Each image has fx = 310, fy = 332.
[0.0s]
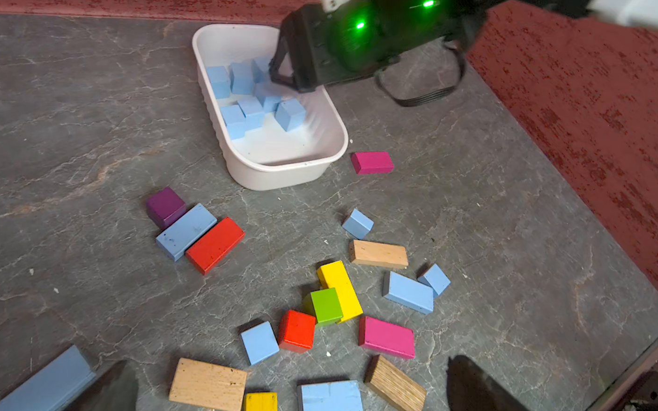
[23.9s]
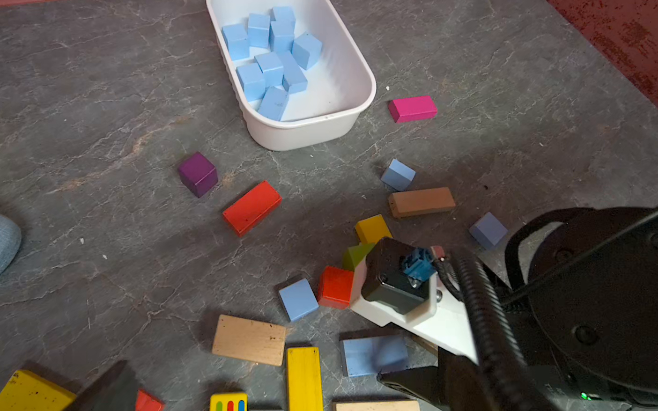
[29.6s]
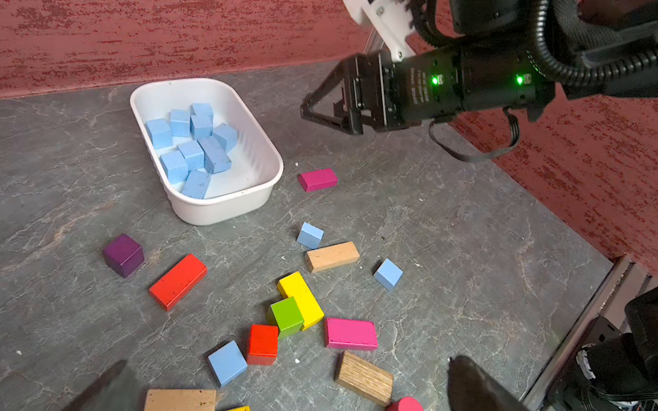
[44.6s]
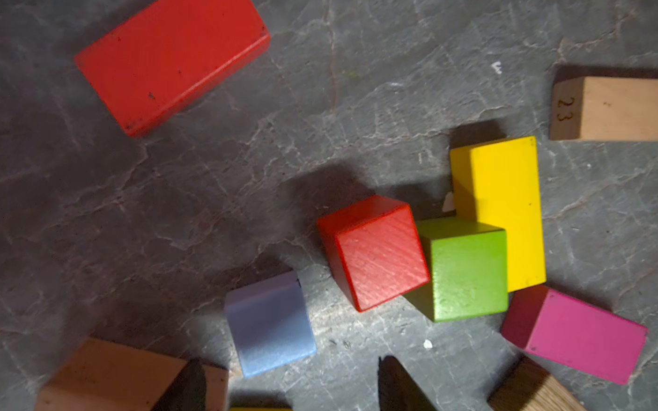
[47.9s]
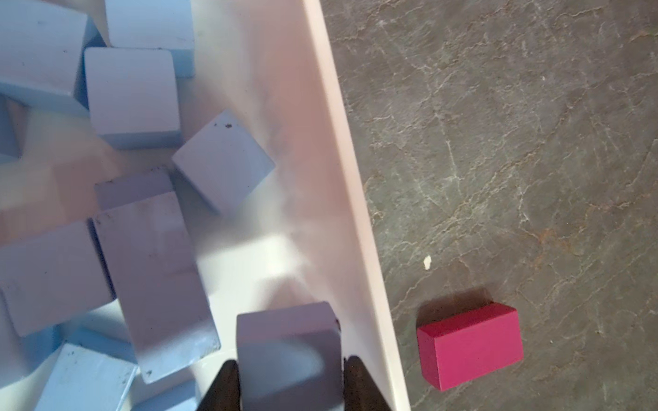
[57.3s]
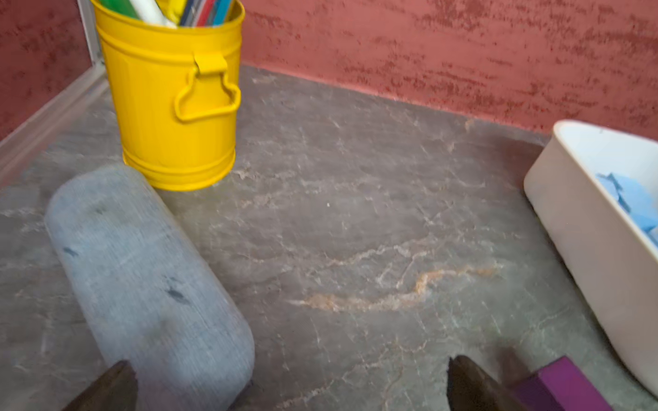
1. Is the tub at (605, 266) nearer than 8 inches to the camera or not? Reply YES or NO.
NO
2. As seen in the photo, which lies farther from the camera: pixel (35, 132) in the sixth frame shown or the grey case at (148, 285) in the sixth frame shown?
pixel (35, 132) in the sixth frame shown
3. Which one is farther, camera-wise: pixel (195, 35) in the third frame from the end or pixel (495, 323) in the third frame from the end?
pixel (495, 323) in the third frame from the end
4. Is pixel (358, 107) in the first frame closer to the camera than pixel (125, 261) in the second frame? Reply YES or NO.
NO
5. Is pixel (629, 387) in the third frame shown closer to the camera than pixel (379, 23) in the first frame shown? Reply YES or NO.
NO
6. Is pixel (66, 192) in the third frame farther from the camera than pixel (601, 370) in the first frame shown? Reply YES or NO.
NO
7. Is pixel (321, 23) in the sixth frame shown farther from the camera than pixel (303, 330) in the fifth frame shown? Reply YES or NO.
YES
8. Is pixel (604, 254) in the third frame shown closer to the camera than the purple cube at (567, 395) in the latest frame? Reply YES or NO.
NO
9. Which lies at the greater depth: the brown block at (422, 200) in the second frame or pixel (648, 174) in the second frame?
pixel (648, 174) in the second frame
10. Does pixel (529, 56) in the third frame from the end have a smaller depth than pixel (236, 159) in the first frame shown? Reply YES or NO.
YES
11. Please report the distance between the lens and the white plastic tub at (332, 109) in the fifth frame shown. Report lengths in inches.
4.0 inches
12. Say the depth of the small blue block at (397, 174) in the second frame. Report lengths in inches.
15.1 inches
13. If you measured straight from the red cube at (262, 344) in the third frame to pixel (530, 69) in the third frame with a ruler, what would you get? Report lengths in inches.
12.6 inches
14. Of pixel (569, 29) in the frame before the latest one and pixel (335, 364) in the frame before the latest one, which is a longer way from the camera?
pixel (569, 29) in the frame before the latest one
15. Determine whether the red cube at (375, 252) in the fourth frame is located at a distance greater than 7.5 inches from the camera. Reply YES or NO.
NO
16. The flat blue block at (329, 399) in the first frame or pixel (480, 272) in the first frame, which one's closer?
the flat blue block at (329, 399) in the first frame
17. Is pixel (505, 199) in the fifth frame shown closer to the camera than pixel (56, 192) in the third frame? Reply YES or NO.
YES
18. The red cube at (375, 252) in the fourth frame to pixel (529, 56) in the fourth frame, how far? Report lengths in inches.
4.5 inches
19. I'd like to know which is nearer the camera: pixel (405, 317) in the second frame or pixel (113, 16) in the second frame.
pixel (405, 317) in the second frame
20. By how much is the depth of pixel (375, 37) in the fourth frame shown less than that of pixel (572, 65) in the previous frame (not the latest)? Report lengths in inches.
4.5 inches
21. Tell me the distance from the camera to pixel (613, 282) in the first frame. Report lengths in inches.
23.2 inches
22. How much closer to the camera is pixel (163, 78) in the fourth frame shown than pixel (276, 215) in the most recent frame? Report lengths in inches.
5.7 inches
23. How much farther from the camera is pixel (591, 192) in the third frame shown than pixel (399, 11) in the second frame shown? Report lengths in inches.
5.0 inches
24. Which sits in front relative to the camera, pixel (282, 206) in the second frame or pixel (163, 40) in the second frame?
pixel (282, 206) in the second frame
